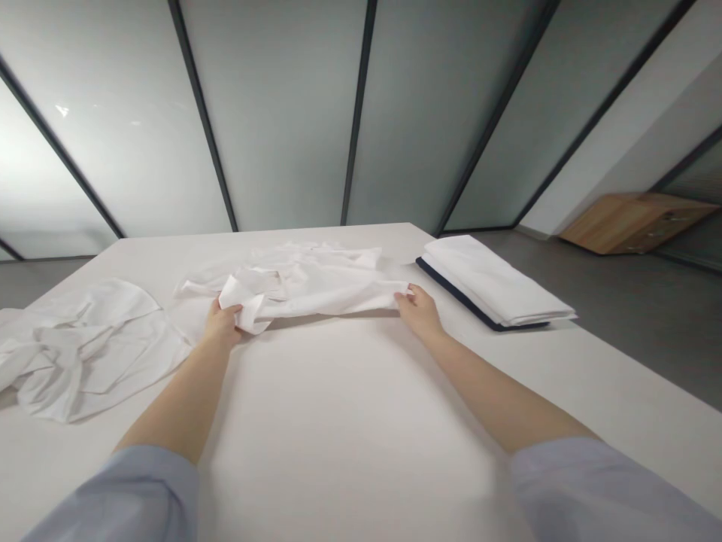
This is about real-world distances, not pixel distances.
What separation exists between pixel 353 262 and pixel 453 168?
76.86 inches

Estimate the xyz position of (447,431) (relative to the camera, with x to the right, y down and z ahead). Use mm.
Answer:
(115, 293, 365)

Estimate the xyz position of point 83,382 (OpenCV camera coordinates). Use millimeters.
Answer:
(-446, 245, 276)

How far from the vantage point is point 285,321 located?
47.3 centimetres

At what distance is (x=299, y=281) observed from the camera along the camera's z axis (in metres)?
0.55

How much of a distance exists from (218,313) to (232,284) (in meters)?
0.09

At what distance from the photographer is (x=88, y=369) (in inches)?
11.62

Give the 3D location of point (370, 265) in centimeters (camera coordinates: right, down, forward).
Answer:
(2.1, -1.9, 65.3)

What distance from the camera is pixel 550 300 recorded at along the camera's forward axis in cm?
55.9

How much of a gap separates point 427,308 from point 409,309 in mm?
30

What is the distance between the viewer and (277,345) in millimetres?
414

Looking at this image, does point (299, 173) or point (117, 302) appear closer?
point (117, 302)

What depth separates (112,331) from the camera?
0.36 m

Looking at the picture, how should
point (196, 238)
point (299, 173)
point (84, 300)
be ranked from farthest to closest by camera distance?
point (299, 173)
point (196, 238)
point (84, 300)

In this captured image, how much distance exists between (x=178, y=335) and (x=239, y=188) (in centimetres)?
176.1

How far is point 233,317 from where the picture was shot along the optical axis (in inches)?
15.45

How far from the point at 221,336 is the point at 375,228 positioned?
810 millimetres

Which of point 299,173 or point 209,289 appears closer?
point 209,289

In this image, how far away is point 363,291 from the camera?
0.49 meters

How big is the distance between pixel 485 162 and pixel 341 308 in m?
2.33

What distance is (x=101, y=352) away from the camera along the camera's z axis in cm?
32.1

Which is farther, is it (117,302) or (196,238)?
(196,238)

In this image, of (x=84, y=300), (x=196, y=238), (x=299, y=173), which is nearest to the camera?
(x=84, y=300)
